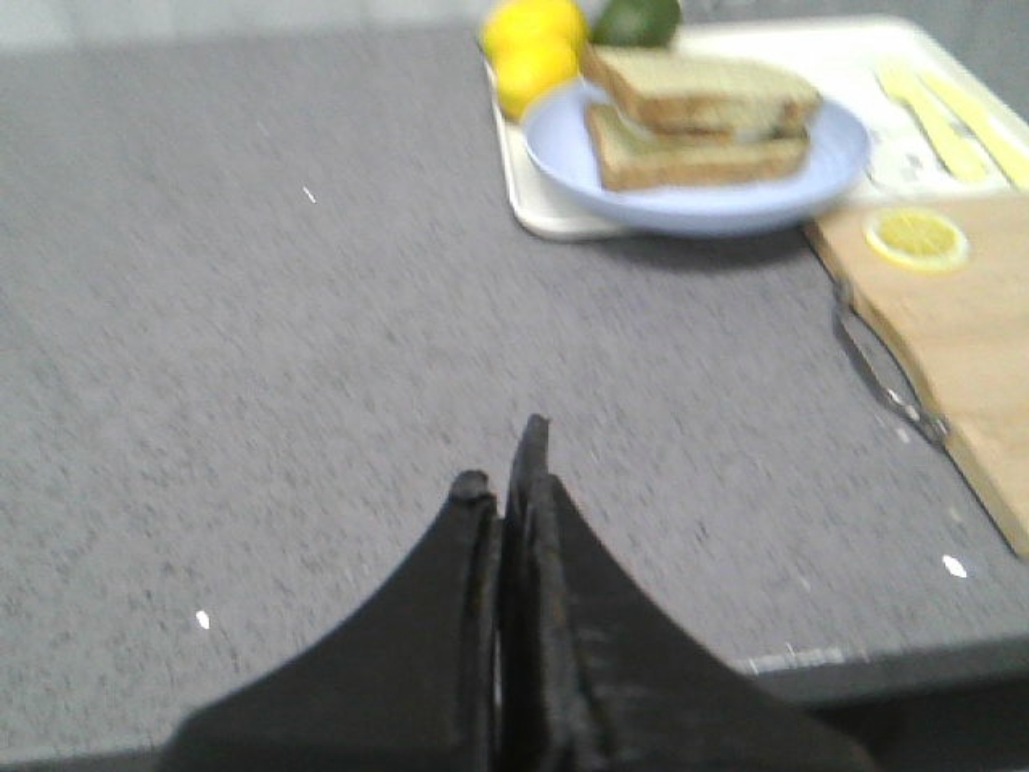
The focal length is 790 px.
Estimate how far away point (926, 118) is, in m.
0.597
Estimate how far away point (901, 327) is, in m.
0.419
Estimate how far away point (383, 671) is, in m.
0.067
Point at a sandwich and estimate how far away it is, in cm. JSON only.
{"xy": [684, 119], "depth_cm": 47.6}
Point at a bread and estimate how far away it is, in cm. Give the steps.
Location: (634, 161)
Edges: (593, 145), (791, 170)
Size in pixels = √((791 − 593)² + (170 − 145)²) = 200 px
Physical size ≈ 12.8 cm
Distance = focal length × physical size / size in pixels = 790 × 12.8 / 200 = 50.6 cm
